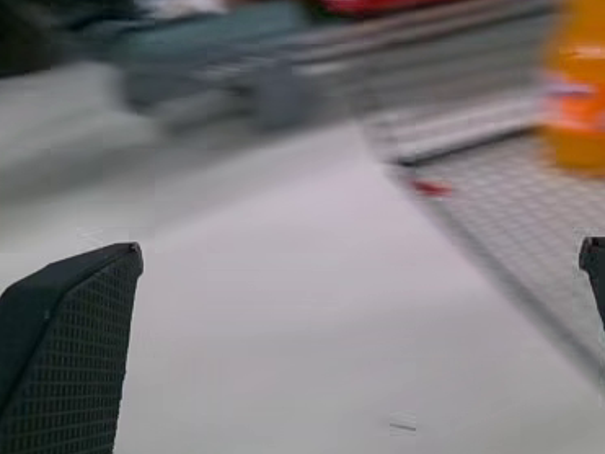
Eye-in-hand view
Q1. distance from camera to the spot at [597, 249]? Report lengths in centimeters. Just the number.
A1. 9.6

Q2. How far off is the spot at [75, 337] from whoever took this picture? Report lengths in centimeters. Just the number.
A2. 7.5

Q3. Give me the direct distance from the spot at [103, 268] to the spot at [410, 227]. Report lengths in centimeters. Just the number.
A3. 30.4

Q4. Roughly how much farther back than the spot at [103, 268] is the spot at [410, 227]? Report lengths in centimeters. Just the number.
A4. 29.1

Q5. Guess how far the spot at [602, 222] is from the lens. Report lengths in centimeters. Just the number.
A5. 36.4

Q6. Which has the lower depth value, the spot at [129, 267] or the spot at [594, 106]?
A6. spot at [129, 267]

